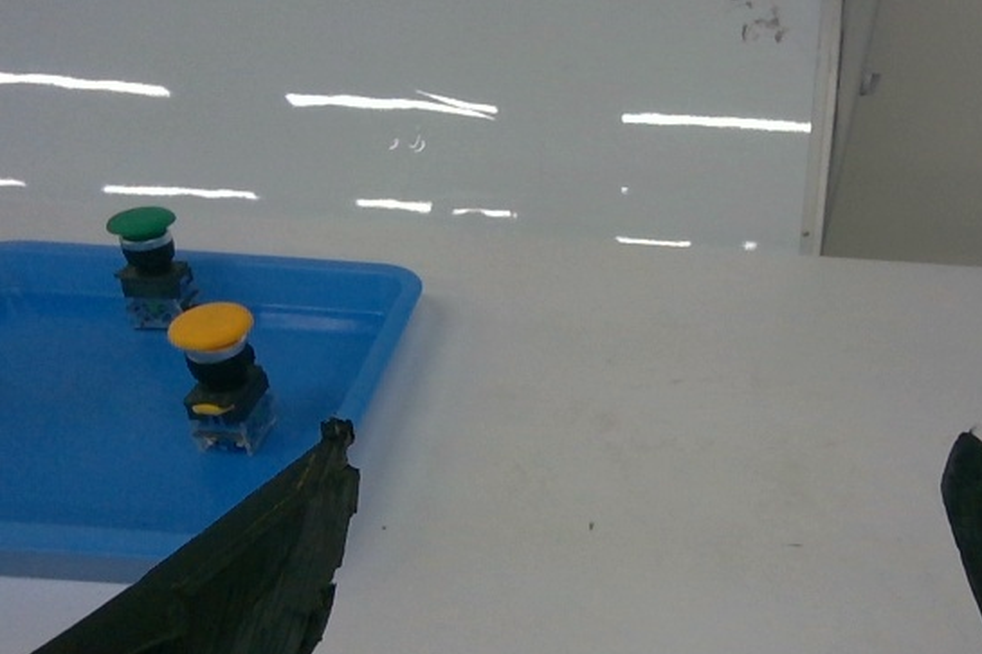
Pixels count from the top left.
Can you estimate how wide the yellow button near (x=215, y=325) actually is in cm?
About 3.8 centimeters.

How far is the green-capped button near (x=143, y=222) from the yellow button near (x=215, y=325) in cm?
About 14.6 centimeters.

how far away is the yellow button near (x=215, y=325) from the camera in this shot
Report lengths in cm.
About 35.3 centimeters.

